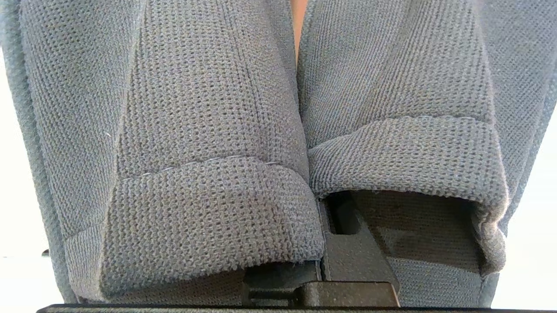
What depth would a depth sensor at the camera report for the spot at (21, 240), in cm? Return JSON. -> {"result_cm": 62.8}
